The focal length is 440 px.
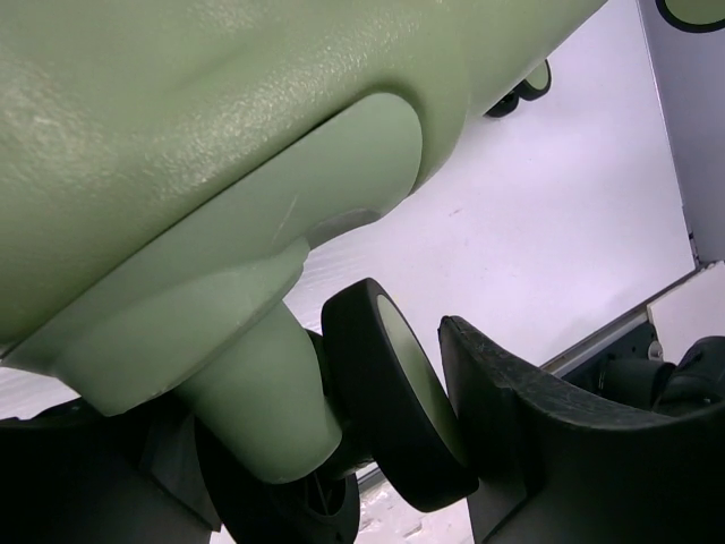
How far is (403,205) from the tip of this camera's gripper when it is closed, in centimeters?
23.3

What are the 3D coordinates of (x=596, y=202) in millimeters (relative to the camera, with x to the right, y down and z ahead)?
(257, -85, 490)

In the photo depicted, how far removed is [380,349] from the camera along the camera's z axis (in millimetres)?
98

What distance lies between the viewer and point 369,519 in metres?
0.340

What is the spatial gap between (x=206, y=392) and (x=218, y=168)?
0.041m

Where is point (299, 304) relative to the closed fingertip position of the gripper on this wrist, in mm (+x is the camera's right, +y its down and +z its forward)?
(-42, 3, 172)

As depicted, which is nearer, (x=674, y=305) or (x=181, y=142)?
(x=181, y=142)

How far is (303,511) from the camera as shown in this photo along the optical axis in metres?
0.102

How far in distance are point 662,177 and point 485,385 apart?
59.5 cm

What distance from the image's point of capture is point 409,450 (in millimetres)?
95

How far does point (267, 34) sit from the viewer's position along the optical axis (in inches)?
2.60

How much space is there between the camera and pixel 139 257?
63 millimetres

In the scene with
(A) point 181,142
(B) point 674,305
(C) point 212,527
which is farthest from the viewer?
(B) point 674,305

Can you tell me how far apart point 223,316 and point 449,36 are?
0.064 meters

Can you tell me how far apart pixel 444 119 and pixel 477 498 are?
0.086 meters

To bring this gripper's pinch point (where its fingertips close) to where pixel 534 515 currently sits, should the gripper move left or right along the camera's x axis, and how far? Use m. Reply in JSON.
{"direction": "right", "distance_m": 0.033}

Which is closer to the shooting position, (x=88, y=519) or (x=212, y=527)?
(x=88, y=519)

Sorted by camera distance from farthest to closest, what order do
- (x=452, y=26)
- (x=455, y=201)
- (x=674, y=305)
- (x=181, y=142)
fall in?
(x=674, y=305) > (x=455, y=201) > (x=452, y=26) > (x=181, y=142)

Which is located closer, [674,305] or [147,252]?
[147,252]

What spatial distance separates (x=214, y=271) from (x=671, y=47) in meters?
0.720

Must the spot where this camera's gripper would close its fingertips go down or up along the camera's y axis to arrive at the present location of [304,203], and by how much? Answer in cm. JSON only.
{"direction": "up", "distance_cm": 2.8}

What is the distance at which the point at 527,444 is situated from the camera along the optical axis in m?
0.072

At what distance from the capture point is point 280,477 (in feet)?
0.290

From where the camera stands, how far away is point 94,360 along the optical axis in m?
0.067

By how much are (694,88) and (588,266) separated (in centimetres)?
30.6

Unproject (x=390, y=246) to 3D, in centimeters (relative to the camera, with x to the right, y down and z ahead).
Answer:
(2.0, -2.6, 35.9)

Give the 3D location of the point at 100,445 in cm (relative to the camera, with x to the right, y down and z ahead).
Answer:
(-3.8, 2.4, 6.2)
